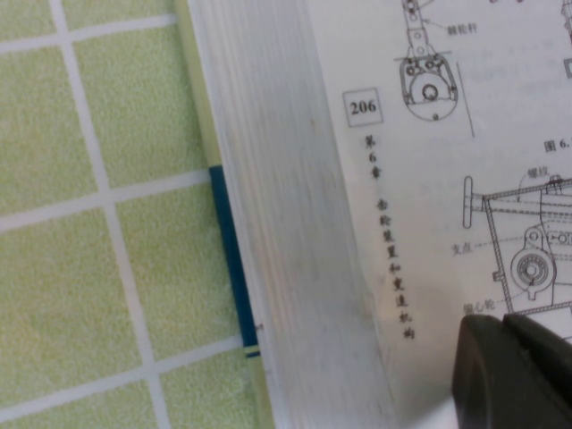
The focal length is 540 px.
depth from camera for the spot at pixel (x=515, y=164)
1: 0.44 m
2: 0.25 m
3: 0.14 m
3

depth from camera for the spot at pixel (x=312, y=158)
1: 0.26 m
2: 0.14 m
2

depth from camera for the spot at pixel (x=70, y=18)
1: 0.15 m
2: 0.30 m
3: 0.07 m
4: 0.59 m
1

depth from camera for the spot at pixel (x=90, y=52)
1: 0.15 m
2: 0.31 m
1

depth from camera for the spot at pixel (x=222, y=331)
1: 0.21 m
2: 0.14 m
2

